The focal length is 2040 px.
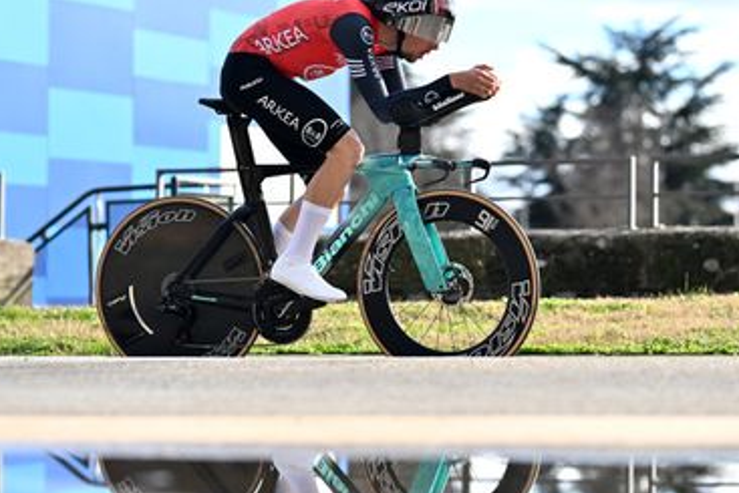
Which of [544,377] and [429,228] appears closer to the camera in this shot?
[544,377]

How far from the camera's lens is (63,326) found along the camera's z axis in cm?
1375

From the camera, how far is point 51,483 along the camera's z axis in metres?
3.89

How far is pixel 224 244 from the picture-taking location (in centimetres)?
902

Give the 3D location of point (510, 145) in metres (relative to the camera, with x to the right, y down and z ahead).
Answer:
(3.89, -2.78, 56.46)

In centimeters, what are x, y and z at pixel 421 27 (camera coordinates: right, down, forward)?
(22, -93, 866)

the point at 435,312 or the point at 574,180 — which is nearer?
the point at 435,312

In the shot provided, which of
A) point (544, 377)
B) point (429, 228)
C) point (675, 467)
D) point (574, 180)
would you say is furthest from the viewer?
point (574, 180)

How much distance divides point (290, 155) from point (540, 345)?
348cm

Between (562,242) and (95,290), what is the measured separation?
29.1 feet

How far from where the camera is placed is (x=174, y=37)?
3746 centimetres

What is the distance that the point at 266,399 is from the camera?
621 cm

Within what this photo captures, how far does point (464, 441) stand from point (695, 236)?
43.2 feet

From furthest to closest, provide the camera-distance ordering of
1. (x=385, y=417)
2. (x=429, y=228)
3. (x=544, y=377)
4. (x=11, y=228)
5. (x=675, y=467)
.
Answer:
(x=11, y=228) → (x=429, y=228) → (x=544, y=377) → (x=385, y=417) → (x=675, y=467)

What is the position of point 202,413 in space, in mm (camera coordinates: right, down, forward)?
(-462, 461, 5621)

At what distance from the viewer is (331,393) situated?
21.3 feet

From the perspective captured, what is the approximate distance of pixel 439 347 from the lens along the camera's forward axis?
8.95 metres

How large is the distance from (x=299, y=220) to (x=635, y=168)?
472 inches

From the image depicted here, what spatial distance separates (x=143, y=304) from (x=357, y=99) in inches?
1761

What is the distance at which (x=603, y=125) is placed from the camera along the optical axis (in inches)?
2216

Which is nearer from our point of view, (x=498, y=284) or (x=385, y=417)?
(x=385, y=417)

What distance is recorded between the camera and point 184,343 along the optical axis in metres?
9.27

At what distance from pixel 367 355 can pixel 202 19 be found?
27.5 meters
